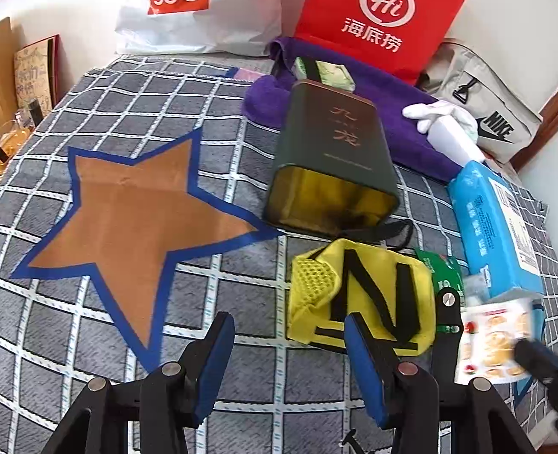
depth of the purple towel @ 399,126 relative to the spot at pixel 141,344, how much more
Measure in inches. No need to be exact.
=> ~8 inches
please estimate depth for the spot at pixel 174,167
Measure in inches. No need to be exact.
=> ~8 inches
Less than 7 inches between the lens and the white cloth @ 442,110?
=> no
Estimate depth: the yellow pouch @ 362,291. Measure in inches. No need to be exact.
=> ~6 inches
camera to the white printed sachet @ 494,339 distance pls
Measure in inches. No need to be exact.
=> ~5 inches
What's the as-the-crow-flies distance from the blue tissue pack @ 495,227 to the white printed sachet @ 494,339 (inches)? No need to be exact.
=> ~5 inches
